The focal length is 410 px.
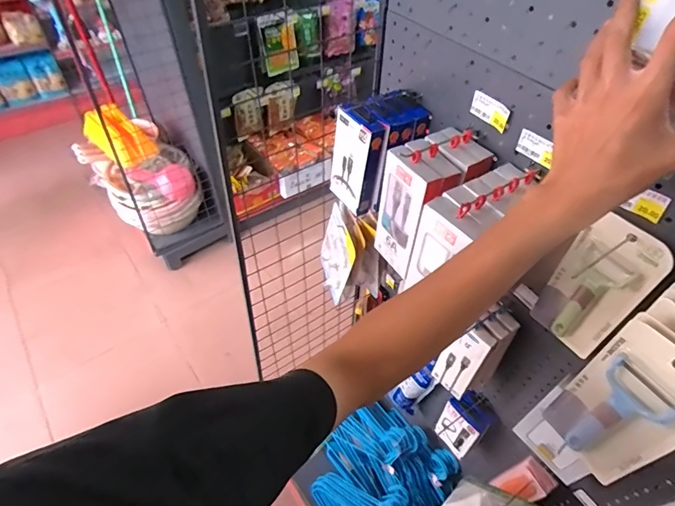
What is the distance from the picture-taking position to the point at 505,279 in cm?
34.4

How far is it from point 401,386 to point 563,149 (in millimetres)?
806

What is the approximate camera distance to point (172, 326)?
2.094m

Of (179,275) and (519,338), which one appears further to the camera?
(179,275)

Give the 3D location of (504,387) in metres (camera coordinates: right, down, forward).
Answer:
(0.314, 0.252, 0.767)

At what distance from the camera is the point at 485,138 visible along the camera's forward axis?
543 millimetres

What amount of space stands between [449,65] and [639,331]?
1.296 feet

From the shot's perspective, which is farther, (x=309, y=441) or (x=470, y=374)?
(x=470, y=374)

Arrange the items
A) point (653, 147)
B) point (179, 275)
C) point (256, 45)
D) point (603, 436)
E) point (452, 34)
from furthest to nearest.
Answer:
point (179, 275) > point (256, 45) > point (452, 34) > point (603, 436) > point (653, 147)

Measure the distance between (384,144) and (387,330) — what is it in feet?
1.044

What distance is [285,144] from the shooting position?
227.5 cm

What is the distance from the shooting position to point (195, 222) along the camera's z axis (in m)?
1.974

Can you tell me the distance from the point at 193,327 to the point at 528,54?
6.594 feet

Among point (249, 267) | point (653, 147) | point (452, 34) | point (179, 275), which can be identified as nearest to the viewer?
point (653, 147)

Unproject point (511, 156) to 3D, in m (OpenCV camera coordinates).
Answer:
(0.224, -0.124, 0.527)

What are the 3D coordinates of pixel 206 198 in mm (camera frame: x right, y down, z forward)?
(-616, -259, 1927)

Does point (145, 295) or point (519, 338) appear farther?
point (145, 295)

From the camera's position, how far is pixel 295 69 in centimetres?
204.3

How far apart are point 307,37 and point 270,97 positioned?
1.102ft

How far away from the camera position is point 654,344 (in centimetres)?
34.0

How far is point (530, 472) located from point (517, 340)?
0.255m

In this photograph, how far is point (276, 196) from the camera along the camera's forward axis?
2.169 metres

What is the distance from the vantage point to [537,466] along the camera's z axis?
28.74 inches
